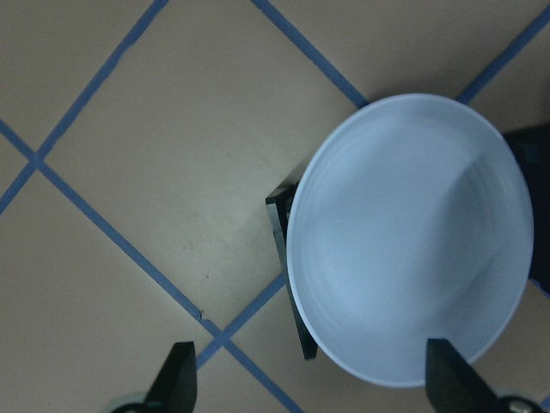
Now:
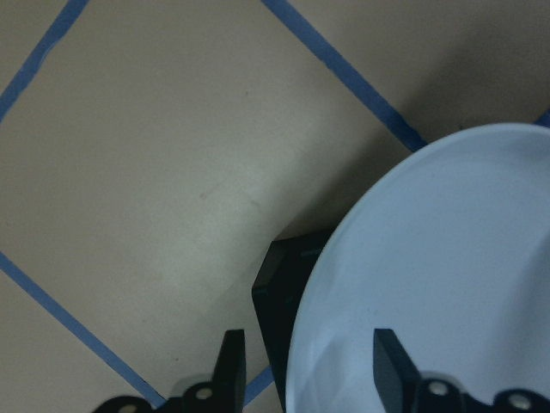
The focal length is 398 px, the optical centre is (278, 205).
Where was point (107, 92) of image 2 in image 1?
[164, 81]
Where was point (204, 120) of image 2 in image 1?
[230, 100]
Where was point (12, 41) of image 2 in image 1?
[99, 45]
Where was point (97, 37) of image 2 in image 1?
[158, 43]
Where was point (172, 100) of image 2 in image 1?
[208, 86]
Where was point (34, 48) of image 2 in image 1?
[114, 50]
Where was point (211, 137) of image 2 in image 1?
[235, 112]
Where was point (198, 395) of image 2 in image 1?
on the gripper
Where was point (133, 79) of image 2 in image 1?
[182, 72]
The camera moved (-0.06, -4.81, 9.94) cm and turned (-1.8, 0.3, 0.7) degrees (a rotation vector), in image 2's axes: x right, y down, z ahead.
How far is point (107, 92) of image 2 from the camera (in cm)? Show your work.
Same point in image 1: (164, 81)
Lens distortion: small
Corrected for the turn = (164, 81) rotated by (1.8, -0.3, -0.7) degrees = (159, 68)
Disparity in x = 159 - 107 = 52 px
Pixels from centre = 159 - 278 = -119 px
Depth = (focal length * move right - pixels from centre * move ahead) / disparity = (398 * (-0.06) - (-119) * 9.94) / 52 = (-23.88 - (-1182.86)) / 52 = 1158.98 / 52 = 22.3 cm
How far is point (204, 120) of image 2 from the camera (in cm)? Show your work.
Same point in image 1: (230, 100)
Lens distortion: small
Corrected for the turn = (230, 100) rotated by (1.8, -0.3, -0.7) degrees = (226, 87)
Disparity in y = 87 - 120 = -33 px
Pixels from centre = 87 - 205 = -118 px
Depth = (focal length * move down - pixels from centre * move ahead) / disparity = (398 * (-4.81) - (-118) * 9.94) / (-33) = (-1914.38 - (-1172.92)) / (-33) = -741.46 / (-33) = 22.5 cm
